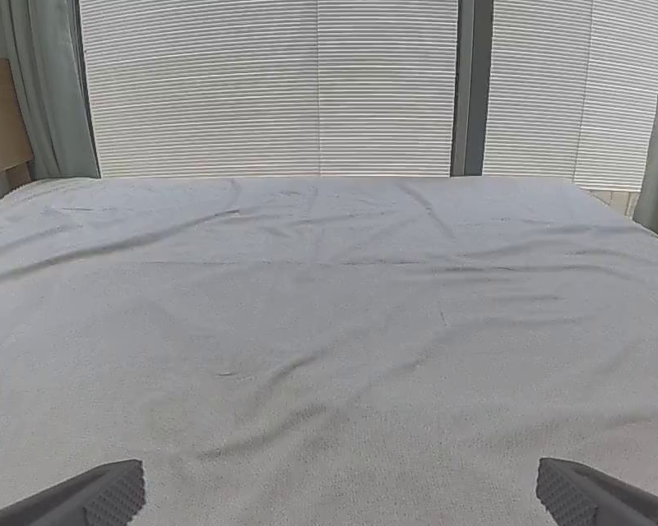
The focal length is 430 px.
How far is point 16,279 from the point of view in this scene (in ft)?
2.385

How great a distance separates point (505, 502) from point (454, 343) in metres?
0.248

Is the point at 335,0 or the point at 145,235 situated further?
the point at 335,0

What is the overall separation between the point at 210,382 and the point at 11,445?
0.796 feet

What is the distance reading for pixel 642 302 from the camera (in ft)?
2.047

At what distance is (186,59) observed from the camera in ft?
4.385

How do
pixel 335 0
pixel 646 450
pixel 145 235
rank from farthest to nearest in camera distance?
pixel 335 0, pixel 145 235, pixel 646 450

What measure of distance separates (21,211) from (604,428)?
1.423 metres

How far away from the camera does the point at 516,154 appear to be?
1.381 m

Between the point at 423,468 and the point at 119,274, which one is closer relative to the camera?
the point at 423,468

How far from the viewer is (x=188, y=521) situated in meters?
0.327

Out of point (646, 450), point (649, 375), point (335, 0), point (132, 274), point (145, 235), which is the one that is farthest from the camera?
point (335, 0)

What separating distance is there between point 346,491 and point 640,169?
161.9 cm

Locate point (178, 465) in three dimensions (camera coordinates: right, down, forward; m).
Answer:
(-0.148, 0.198, 0.383)

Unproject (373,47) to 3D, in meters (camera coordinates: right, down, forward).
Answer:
(0.148, -0.719, 1.321)

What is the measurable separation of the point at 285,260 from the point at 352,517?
20.61 inches

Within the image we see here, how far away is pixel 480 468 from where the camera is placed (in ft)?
1.189

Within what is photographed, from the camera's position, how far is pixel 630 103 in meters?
1.260

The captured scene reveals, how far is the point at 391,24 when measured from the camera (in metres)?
1.290

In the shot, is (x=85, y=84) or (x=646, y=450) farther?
(x=85, y=84)

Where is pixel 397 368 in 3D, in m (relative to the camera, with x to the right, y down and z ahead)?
(0.083, 0.129, 0.508)

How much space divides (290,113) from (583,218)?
0.975m

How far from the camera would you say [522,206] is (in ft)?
3.540
